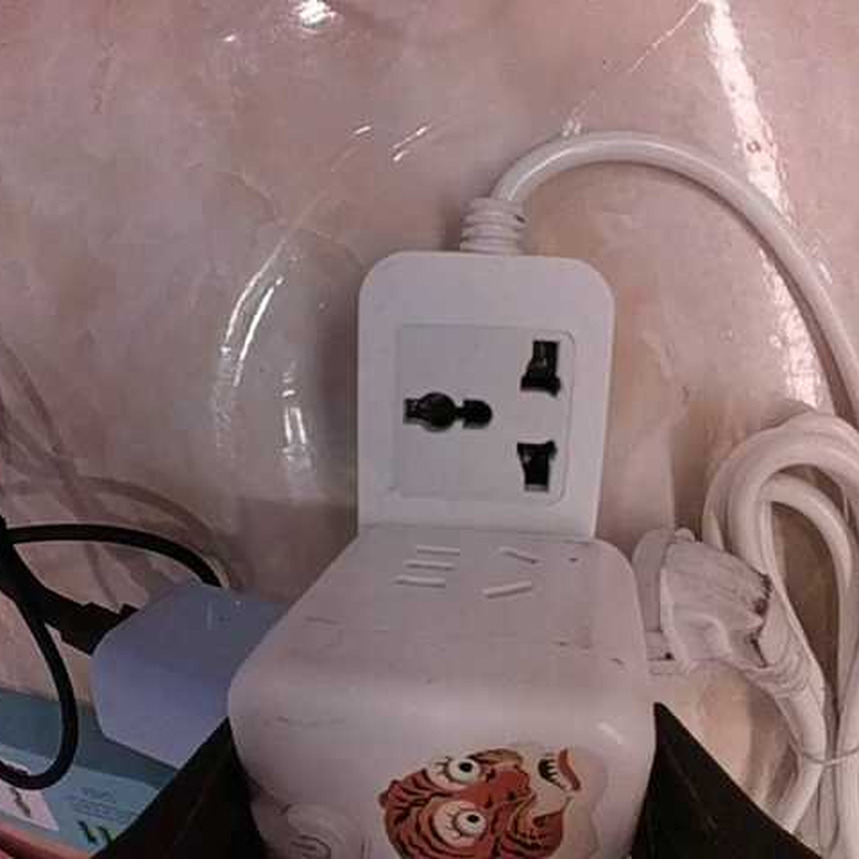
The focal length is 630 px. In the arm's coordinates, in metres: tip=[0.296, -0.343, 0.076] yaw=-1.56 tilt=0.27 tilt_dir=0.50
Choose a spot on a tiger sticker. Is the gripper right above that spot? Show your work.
Tiger sticker: pixel (521, 800)
Spot straight below the gripper: (441, 743)
Gap right in the picture ≈ 0.013 m
Gap up in the picture ≈ 0.012 m (as if seen from straight overhead; perspective puts the point's pixel below the landing spot)
Picture right, in the arm's axes = (cos(yaw), sin(yaw)) = (cos(-1.56), sin(-1.56)) = (0.011, -1.000)
Picture up, in the arm's axes = (-sin(yaw), cos(yaw)) = (1.000, 0.011)
Move = gap right * picture right + gap up * picture up = 0.013 * (0.011, -1.000) + 0.012 * (1.000, 0.011) = (0.012, -0.013) m
Target = tip + move = (0.296, -0.343) + (0.012, -0.013) = (0.308, -0.356) m
Distance to move = sqrt(0.012^2 + (-0.013)^2) = 0.018 m
Lined up (within 0.02 m)? 0.018 < 0.02, so yes
